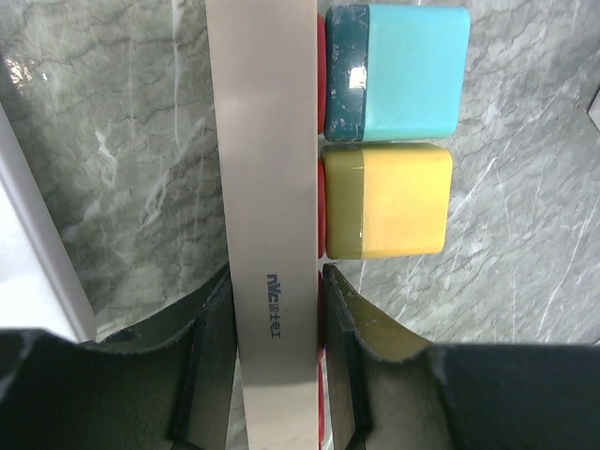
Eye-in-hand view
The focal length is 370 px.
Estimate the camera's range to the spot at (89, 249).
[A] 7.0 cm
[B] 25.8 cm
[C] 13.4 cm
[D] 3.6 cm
C
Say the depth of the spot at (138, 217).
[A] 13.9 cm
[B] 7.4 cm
A
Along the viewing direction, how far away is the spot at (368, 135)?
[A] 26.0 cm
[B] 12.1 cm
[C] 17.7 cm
B
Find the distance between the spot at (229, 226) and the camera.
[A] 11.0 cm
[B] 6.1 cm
A
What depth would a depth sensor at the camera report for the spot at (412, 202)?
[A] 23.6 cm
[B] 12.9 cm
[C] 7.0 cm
B
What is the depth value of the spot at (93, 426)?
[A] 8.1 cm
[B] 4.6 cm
B
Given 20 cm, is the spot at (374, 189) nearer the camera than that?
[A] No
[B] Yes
B
